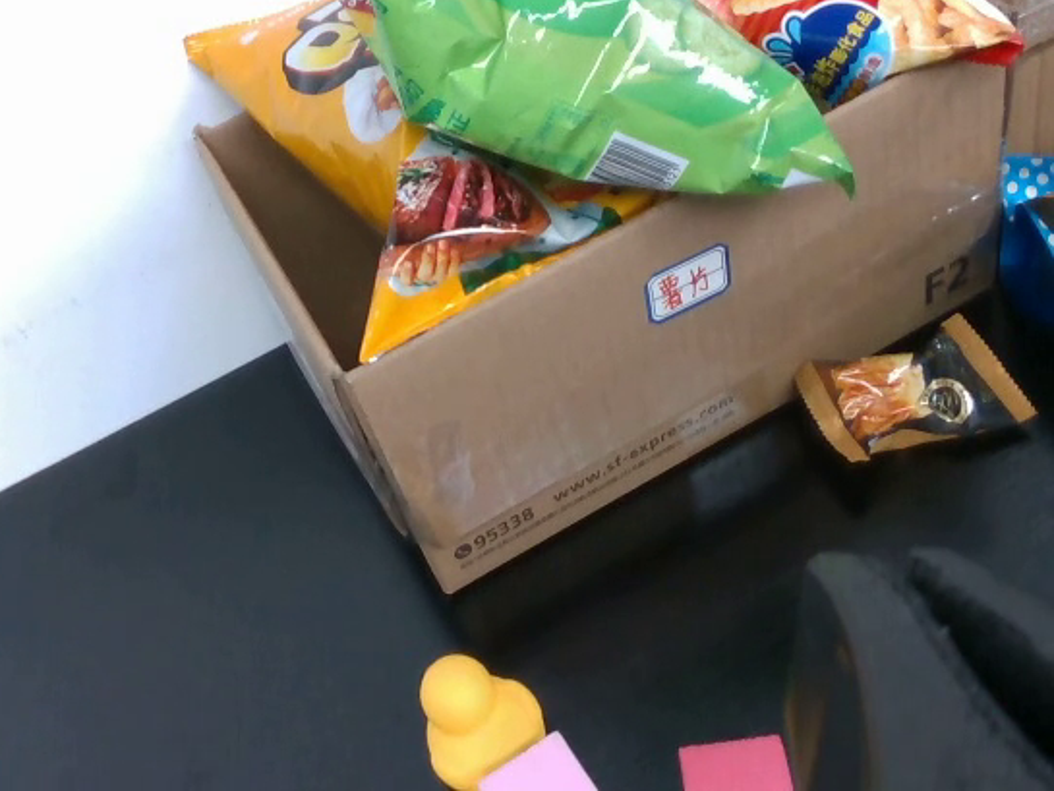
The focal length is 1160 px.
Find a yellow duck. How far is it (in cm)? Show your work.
Location: (484, 718)
Opposite edges: (429, 745), (513, 681)
Size in the image = sqrt((513 - 429)^2 + (745 - 681)^2) = 106 px
Physical size ≈ 4.1 cm
Distance from the camera = focal length * physical size / size in the image = 1160 * 4.1 / 106 = 44.9 cm
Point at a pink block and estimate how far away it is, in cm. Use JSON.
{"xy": [747, 762], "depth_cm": 41.6}
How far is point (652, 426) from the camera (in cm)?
51.1
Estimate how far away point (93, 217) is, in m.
0.59
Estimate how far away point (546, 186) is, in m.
0.46
